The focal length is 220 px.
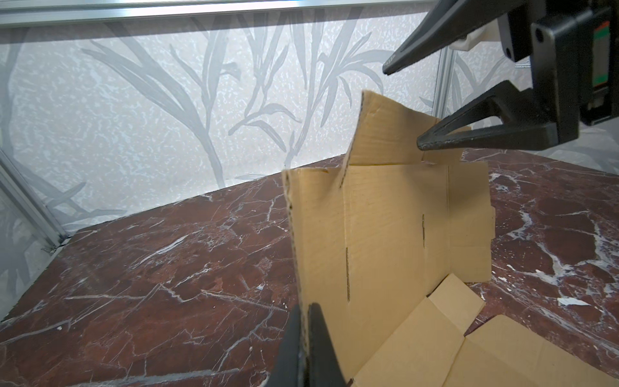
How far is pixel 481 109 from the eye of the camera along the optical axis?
17.6cm

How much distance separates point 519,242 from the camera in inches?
13.12

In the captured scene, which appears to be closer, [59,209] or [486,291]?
[486,291]

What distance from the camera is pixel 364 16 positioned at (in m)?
0.61

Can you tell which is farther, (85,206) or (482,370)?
(85,206)

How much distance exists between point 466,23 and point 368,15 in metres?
0.64

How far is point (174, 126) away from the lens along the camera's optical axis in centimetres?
54.3

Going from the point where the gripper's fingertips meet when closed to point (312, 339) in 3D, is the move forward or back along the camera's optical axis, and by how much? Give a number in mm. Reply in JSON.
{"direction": "back", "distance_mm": 23}

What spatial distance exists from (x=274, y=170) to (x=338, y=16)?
0.43 metres

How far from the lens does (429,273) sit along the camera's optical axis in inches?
9.86

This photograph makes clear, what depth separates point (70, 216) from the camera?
529 mm

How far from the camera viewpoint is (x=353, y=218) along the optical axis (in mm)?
145

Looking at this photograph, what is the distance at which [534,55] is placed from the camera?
12.5 cm

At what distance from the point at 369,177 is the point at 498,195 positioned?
436 millimetres

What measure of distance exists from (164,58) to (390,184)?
0.57 m

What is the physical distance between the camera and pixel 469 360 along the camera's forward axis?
0.21 metres

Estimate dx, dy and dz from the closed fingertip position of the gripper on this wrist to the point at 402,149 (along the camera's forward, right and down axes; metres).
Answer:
(0.087, 0.079, -0.084)

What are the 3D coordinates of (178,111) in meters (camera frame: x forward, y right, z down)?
(0.535, -0.320, -0.186)

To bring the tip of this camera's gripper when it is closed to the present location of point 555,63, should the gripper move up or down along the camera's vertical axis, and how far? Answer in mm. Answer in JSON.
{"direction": "up", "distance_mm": 112}

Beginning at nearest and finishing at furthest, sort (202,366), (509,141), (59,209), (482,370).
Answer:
1. (509,141)
2. (482,370)
3. (202,366)
4. (59,209)

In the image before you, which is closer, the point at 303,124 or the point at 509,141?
the point at 509,141

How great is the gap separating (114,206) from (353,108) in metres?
0.72

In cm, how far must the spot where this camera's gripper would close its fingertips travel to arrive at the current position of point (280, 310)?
21.8

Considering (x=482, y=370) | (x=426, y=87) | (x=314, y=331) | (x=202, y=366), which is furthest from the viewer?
(x=426, y=87)

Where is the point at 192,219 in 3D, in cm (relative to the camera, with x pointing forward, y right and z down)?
(49.2, -26.1, 5.7)

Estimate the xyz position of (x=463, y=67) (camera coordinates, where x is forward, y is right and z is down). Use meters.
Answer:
(0.717, 0.513, -0.386)

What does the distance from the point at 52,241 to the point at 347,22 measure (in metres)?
0.90
